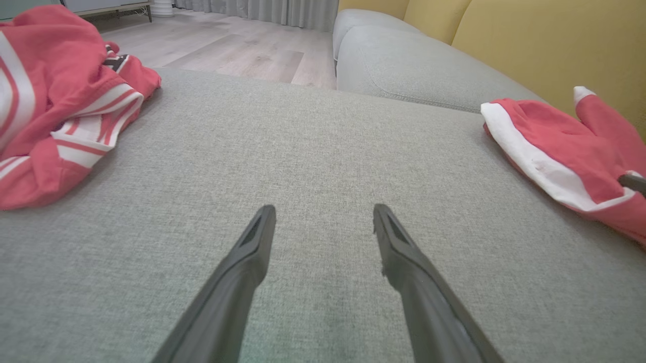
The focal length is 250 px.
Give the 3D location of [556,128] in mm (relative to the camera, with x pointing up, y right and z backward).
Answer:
(66, 241, -245)

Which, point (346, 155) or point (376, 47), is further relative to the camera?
point (376, 47)

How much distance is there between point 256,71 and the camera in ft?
5.018

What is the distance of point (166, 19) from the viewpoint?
2386 millimetres

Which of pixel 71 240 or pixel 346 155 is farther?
pixel 346 155

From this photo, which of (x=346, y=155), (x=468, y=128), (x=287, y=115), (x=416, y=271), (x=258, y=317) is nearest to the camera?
(x=416, y=271)

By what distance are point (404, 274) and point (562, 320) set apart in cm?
12.8

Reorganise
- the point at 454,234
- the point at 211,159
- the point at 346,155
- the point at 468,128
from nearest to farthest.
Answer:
the point at 454,234
the point at 211,159
the point at 346,155
the point at 468,128

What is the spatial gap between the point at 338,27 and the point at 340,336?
2163mm

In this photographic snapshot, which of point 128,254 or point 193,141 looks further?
point 193,141

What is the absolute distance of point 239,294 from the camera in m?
0.069

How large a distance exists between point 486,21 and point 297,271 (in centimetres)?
146.6

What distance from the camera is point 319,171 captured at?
0.632ft

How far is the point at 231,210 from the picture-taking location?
15.5 cm

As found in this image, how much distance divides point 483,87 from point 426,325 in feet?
2.364

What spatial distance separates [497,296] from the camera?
0.136 m

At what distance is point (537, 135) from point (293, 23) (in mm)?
3653

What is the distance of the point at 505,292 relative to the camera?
5.44 inches

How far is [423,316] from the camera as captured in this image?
63 mm

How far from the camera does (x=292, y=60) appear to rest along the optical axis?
1864mm

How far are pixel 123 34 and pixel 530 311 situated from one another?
263.1 centimetres

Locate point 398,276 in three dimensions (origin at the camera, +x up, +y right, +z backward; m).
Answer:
(-0.028, 0.025, -0.081)

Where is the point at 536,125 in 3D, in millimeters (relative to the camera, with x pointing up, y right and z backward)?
(70, 222, -248)
